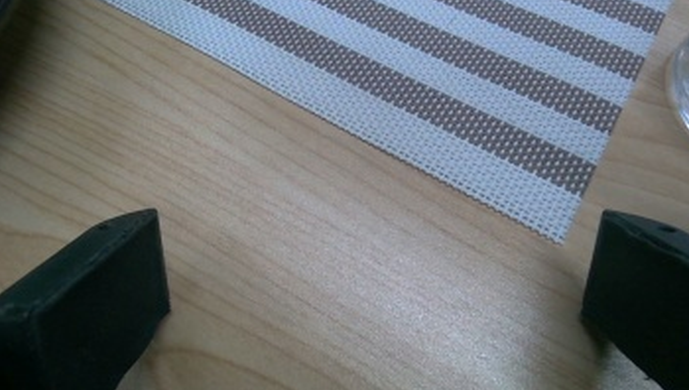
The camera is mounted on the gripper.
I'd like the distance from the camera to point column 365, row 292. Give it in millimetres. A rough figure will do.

Point column 365, row 292 is at a depth of 97 mm.

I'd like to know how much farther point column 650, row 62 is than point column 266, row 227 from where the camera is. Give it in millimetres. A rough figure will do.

The extra depth of point column 650, row 62 over point column 266, row 227 is 27 mm.

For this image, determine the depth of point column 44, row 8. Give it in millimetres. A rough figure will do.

As far as I can tell, point column 44, row 8 is 138 mm from the camera.

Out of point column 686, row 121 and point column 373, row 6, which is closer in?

Looking at point column 686, row 121 and point column 373, row 6, the camera sits closer to point column 686, row 121.

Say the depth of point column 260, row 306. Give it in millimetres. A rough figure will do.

Looking through the camera, point column 260, row 306 is about 95 mm away.

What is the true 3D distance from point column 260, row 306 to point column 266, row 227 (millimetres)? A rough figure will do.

Measured point to point, point column 260, row 306 and point column 266, row 227 are 19 mm apart.

